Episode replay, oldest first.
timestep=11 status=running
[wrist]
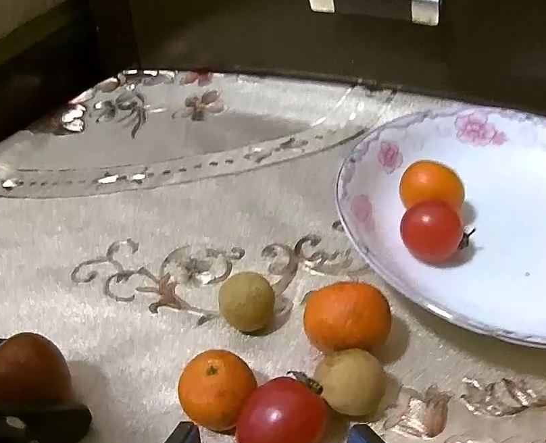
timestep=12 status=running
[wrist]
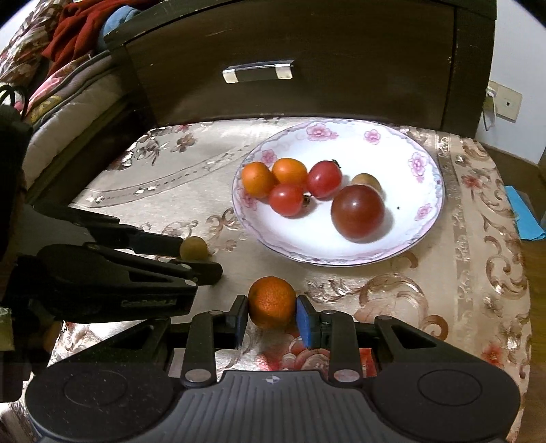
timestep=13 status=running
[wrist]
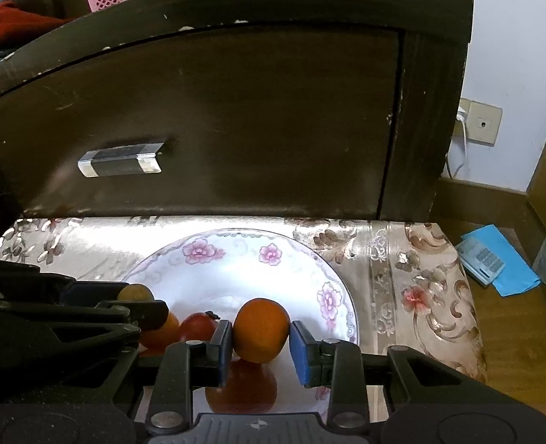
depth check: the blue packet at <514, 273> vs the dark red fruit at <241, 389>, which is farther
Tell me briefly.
It's the blue packet.
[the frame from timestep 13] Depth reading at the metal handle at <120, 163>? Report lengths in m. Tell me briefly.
0.238 meters, roughly.
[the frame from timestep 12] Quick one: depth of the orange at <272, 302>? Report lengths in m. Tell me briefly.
About 0.130 meters.
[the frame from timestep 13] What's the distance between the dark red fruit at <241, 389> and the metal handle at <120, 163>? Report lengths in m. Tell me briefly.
0.201 meters
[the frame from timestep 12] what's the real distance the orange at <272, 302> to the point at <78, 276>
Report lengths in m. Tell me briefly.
Straight line: 0.096 meters.
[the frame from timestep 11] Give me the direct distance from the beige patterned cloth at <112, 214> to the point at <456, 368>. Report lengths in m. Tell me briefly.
The distance is about 0.211 meters.
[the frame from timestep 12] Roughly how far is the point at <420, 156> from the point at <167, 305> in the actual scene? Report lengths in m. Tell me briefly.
0.227 meters or so.
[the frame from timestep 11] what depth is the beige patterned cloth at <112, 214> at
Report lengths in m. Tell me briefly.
Looks like 0.292 meters.
